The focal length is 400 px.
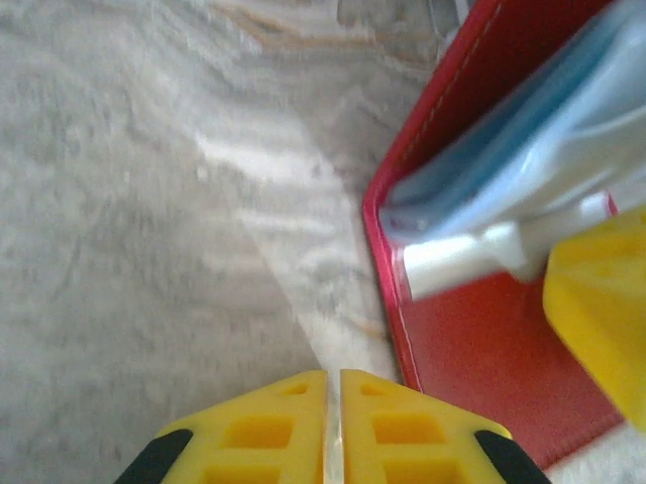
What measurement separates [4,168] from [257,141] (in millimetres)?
49

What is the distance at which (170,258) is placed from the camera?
83 mm

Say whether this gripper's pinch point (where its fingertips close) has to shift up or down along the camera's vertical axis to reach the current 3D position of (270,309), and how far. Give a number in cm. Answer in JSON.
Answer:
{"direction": "up", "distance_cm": 2.0}

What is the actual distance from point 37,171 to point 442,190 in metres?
0.081

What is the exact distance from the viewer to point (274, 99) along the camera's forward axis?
9.5 cm

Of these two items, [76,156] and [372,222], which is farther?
[372,222]

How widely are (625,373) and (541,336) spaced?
0.033 metres

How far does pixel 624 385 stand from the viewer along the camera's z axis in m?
0.087

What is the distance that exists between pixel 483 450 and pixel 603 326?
0.053 meters

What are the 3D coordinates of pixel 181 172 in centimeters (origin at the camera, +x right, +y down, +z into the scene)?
(-3.1, -1.5, 8.4)

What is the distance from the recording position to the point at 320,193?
0.099m

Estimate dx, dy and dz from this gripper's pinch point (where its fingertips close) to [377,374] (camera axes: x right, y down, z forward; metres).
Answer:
(0.011, -0.001, 0.010)

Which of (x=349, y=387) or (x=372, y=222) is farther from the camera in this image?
(x=372, y=222)

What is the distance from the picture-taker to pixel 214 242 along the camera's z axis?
0.087 metres

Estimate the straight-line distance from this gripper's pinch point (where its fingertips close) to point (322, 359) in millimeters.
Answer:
8

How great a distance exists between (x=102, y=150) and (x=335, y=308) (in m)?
0.062

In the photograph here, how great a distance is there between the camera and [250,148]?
9.1 centimetres

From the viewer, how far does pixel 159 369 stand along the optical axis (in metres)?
0.080

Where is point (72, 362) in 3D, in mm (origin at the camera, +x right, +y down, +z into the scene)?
(-48, 23, 74)

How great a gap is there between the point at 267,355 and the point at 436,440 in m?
0.041

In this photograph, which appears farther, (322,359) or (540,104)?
(322,359)

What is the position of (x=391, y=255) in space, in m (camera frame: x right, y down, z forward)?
(0.017, 0.003, 0.104)

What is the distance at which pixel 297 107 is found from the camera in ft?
0.319

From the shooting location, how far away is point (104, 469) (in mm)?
75

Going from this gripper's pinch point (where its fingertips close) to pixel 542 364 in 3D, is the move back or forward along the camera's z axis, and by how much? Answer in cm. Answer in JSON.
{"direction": "forward", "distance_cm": 2.5}
